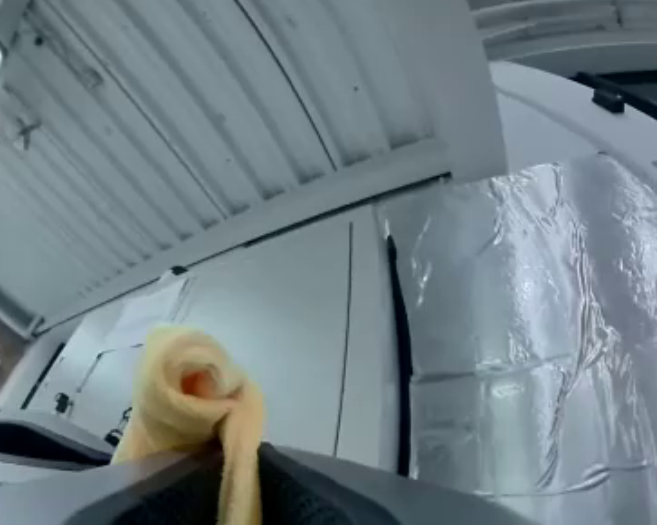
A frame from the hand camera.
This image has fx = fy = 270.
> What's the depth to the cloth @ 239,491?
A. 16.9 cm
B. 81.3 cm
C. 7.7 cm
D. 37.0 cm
C.
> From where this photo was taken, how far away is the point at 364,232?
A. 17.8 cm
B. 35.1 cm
B.
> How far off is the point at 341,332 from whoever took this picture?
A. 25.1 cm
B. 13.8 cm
A.
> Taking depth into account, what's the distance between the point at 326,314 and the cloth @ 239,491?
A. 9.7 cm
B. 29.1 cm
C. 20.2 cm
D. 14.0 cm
C.
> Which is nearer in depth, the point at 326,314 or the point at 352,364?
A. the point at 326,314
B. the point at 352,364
B.
